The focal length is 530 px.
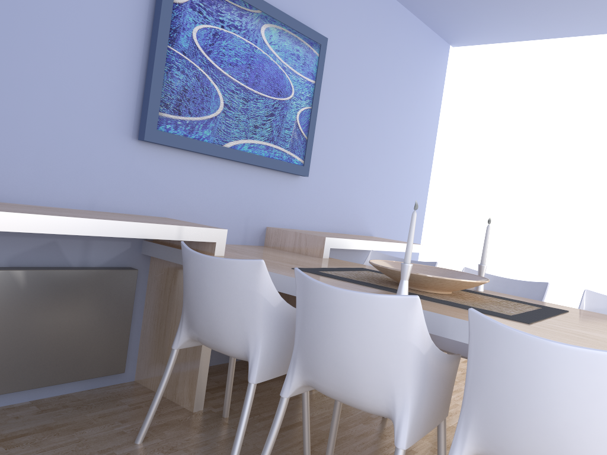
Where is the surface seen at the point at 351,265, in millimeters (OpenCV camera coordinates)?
(257, 203, 2829)

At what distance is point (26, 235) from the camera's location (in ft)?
7.07

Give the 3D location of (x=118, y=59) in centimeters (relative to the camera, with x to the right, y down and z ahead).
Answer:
(-83, -76, 236)

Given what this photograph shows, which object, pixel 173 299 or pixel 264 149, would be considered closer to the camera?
pixel 173 299

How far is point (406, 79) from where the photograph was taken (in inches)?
172

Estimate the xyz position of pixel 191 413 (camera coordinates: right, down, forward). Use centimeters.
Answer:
(-50, 84, 236)

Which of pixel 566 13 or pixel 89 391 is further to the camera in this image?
pixel 566 13

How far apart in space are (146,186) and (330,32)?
1.74 metres

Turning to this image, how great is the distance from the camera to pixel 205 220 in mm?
2888

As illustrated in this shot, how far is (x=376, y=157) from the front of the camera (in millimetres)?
4177

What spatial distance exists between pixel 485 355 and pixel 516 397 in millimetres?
114

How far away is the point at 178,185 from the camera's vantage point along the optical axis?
2715 millimetres

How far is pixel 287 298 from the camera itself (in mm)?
3138

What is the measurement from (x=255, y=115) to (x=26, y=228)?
1.56 meters

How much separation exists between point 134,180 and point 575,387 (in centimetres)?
204

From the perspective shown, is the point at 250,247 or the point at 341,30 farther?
the point at 341,30

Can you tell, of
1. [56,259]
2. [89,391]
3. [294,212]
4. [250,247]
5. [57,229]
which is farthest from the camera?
[294,212]

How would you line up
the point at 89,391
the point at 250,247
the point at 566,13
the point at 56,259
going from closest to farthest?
the point at 56,259
the point at 89,391
the point at 250,247
the point at 566,13

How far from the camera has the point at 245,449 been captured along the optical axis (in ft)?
6.86

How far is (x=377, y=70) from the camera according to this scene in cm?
402

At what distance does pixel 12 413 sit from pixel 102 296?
1.88 feet

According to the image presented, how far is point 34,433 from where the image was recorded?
6.49 feet

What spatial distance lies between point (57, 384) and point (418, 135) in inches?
138
